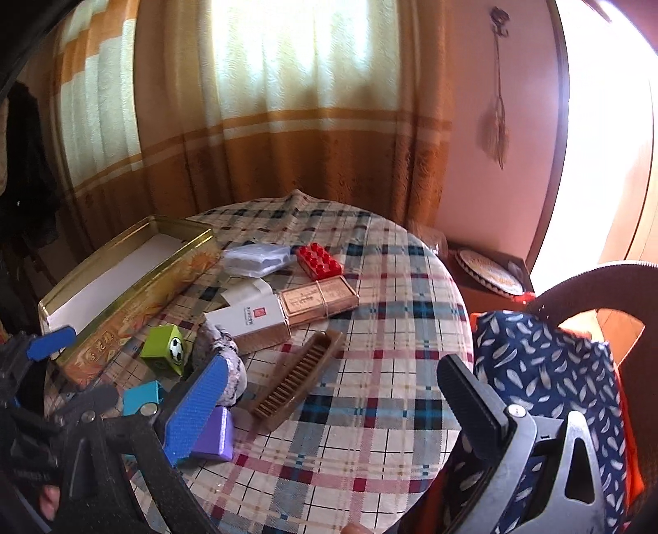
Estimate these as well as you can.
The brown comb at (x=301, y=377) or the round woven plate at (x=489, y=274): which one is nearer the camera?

The brown comb sits closer.

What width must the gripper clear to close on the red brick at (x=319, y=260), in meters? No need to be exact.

I'd say 0.04 meters.

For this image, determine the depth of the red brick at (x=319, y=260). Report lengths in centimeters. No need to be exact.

About 30 centimeters.

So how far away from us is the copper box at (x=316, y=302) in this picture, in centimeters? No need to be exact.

Looks like 24 centimeters.

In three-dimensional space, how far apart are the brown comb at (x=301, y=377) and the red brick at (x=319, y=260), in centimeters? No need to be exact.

I get 15 centimeters.

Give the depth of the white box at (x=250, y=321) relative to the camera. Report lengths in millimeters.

212 millimeters or so.

